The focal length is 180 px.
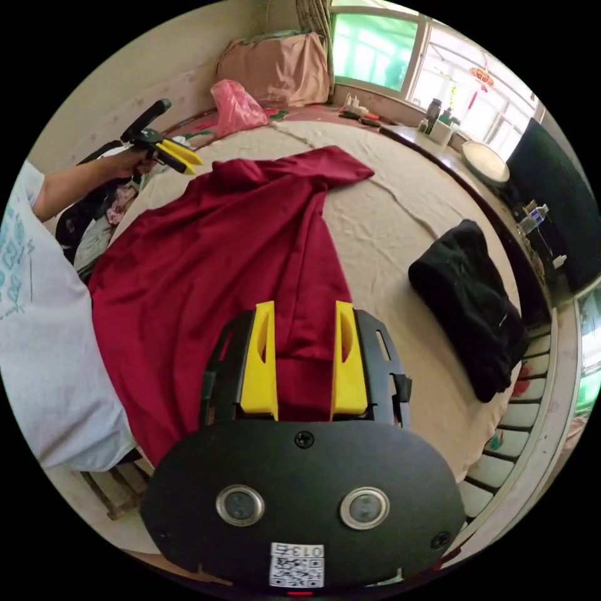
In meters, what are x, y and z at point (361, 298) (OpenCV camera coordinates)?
(0.087, -0.011, 0.247)

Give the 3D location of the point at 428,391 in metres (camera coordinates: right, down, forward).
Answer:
(0.190, 0.129, 0.204)

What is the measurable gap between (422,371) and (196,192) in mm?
532

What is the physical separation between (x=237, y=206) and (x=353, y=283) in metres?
0.24

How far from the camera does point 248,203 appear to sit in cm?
26.9

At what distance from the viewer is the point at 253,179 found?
28.3 cm

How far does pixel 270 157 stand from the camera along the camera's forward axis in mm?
359

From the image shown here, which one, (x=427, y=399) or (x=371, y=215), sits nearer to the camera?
(x=427, y=399)

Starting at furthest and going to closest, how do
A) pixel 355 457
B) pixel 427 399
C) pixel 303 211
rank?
pixel 303 211
pixel 427 399
pixel 355 457

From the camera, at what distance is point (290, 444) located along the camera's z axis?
1.70 inches

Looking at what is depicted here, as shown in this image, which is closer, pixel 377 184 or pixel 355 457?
pixel 355 457

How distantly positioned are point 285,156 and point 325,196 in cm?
20.5

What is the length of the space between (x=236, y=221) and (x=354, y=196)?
0.24m

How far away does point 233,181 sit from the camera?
11.20 inches

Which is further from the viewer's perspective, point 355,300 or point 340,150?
point 340,150

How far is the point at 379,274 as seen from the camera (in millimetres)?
260

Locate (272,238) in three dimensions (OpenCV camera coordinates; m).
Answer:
(-0.047, -0.105, 0.260)

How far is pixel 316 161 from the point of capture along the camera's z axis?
332 mm

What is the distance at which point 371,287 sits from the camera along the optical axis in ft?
0.83

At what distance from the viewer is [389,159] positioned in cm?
39.1

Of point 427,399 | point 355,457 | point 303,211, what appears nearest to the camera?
point 355,457

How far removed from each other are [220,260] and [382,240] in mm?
275

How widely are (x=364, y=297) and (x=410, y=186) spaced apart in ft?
1.23
